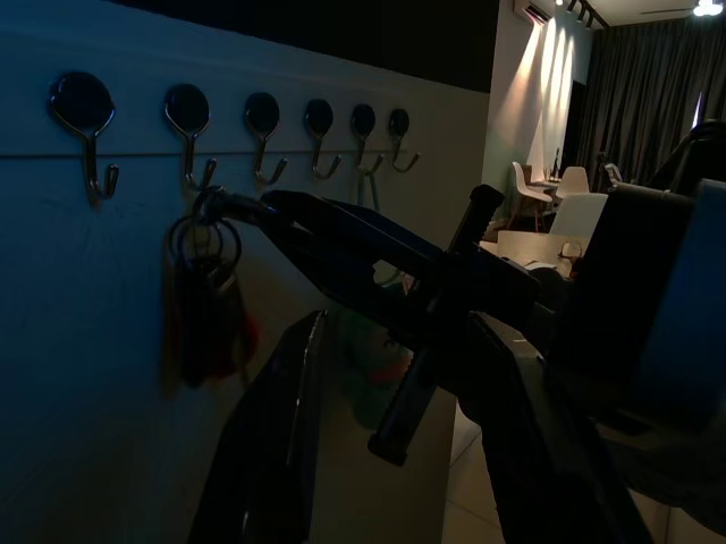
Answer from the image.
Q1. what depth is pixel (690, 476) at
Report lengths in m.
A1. 0.171 m.

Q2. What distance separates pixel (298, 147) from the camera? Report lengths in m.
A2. 0.257 m.

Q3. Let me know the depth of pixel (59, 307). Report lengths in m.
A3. 0.172 m.

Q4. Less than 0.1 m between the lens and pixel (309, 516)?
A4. Yes.

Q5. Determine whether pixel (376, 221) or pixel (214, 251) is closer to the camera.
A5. Pixel (376, 221).

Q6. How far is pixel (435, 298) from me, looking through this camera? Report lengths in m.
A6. 0.164 m.

